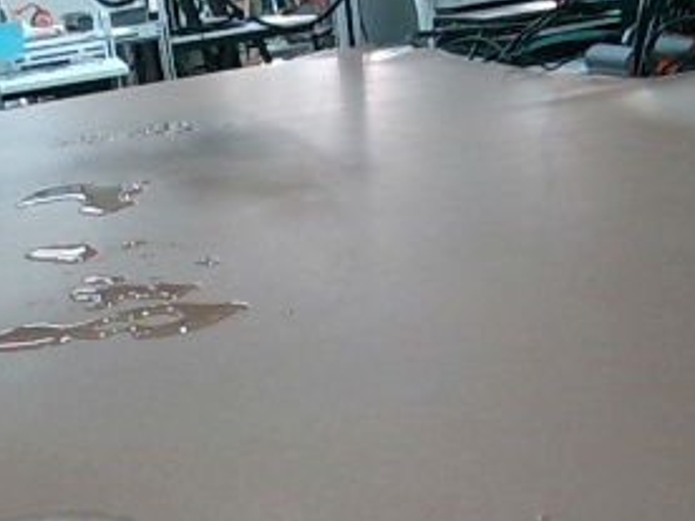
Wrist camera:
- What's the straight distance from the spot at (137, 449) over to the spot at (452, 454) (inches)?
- 4.0 in
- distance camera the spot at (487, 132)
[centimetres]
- 82.8 cm
